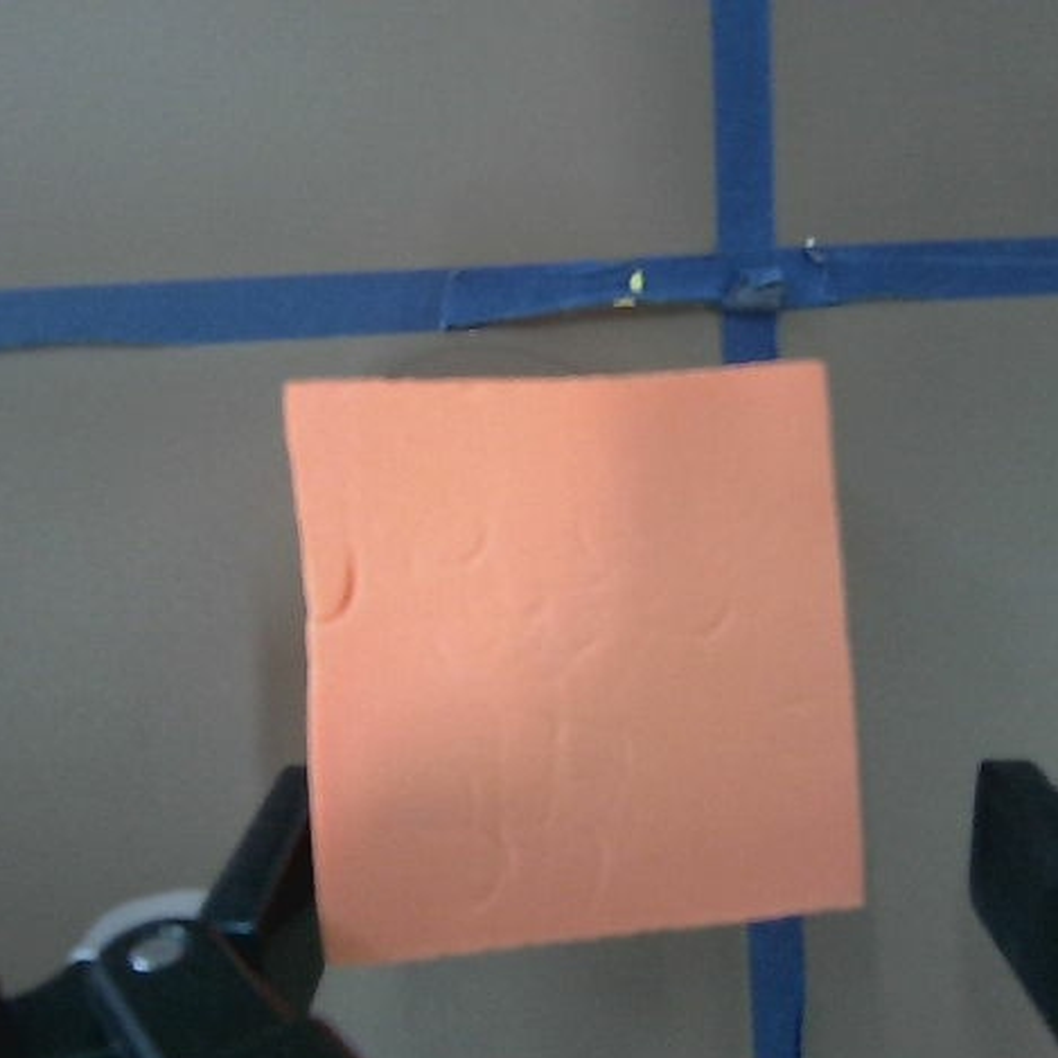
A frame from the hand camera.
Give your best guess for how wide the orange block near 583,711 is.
Around 6.0 cm
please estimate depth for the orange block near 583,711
Around 11.8 cm
